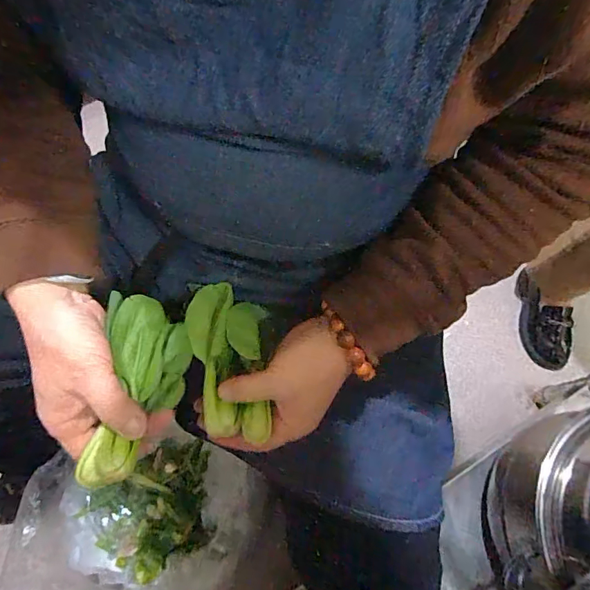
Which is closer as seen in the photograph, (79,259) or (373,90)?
(373,90)

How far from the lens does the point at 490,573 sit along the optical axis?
71.6cm

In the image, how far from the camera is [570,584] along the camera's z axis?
527mm

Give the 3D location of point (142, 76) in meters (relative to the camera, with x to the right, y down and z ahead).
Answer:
(-0.094, -0.134, 0.249)

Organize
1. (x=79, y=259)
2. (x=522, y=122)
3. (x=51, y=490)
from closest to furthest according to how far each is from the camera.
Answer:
(x=522, y=122) → (x=79, y=259) → (x=51, y=490)

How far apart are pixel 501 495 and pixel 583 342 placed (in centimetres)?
59.1

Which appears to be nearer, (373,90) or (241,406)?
(373,90)

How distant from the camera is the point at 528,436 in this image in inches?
28.25

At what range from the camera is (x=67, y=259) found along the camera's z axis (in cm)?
33.8

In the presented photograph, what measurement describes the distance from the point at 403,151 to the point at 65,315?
26.7 centimetres

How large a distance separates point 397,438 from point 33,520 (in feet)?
1.91

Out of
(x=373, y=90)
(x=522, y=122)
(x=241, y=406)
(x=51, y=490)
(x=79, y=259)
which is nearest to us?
(x=373, y=90)

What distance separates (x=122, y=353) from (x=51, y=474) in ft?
1.80

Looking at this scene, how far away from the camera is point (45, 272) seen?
0.32 m

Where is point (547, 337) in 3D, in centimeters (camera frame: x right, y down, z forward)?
(57.5, 9.2, 105.9)

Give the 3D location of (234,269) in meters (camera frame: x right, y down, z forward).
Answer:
(-0.062, -0.027, 0.418)

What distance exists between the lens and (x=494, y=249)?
0.33 metres

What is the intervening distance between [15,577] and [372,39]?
2.847 ft

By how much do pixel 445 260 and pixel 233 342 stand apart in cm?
19.6

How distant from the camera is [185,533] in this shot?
74.3 centimetres

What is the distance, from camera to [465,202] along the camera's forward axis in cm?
33.7

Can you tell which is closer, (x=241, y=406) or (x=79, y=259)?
(x=79, y=259)

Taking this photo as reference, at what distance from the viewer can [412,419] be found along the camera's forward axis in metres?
0.44
